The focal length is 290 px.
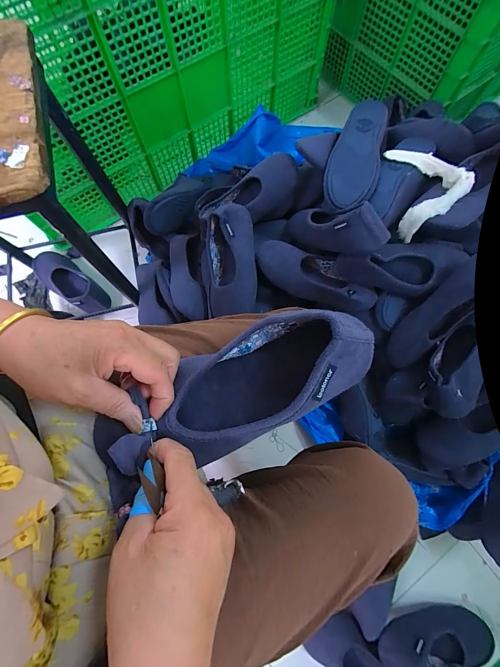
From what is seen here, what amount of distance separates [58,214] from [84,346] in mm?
304

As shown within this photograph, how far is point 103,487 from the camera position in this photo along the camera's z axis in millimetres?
240

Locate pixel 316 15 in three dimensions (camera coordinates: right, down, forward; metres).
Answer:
(0.182, -0.869, 0.805)

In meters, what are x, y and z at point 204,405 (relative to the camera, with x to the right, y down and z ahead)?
(-0.041, 0.066, 0.271)

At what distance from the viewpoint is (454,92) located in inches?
31.96

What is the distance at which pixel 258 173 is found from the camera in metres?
0.62

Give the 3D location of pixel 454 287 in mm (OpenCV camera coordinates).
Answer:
(369, -83, 529)

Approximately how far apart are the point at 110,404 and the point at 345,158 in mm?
609

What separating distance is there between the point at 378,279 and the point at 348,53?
0.90 meters

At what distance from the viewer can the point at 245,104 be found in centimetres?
88.7

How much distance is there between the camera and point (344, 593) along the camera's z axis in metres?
0.25

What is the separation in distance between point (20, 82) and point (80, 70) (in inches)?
12.30

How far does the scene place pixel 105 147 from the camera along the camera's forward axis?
74.3 cm

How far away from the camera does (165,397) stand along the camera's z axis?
0.24 m

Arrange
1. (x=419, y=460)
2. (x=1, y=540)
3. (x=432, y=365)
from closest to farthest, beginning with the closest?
(x=1, y=540) < (x=432, y=365) < (x=419, y=460)

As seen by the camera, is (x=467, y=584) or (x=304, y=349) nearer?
(x=304, y=349)

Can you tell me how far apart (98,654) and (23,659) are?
0.09 meters

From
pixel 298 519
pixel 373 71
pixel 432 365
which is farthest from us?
pixel 373 71

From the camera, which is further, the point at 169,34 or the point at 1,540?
the point at 169,34

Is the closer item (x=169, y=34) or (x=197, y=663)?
(x=197, y=663)

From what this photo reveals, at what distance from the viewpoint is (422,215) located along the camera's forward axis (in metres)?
0.52

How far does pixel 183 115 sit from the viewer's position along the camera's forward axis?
2.526ft

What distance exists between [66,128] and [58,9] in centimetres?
19.6
